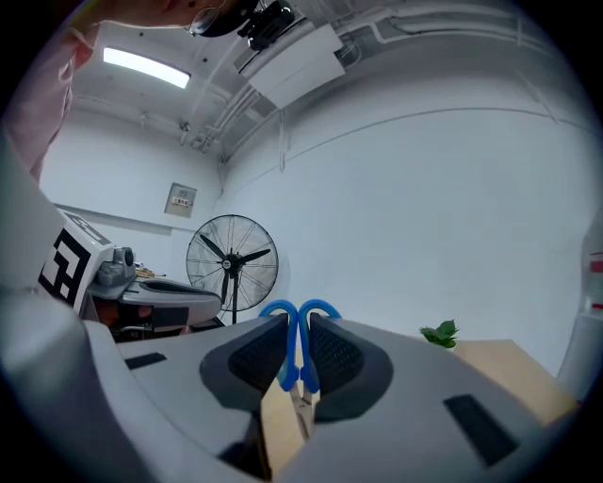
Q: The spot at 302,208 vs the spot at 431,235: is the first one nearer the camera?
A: no
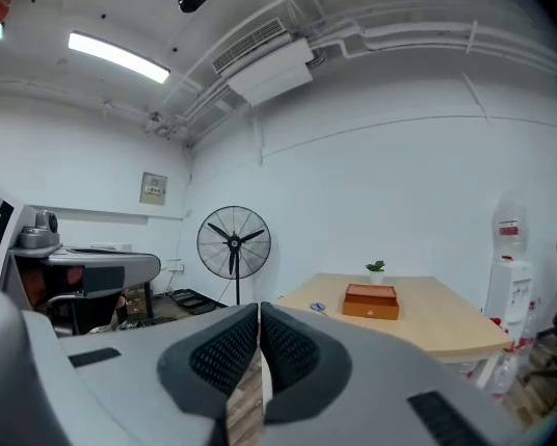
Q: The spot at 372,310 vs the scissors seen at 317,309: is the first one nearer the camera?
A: yes
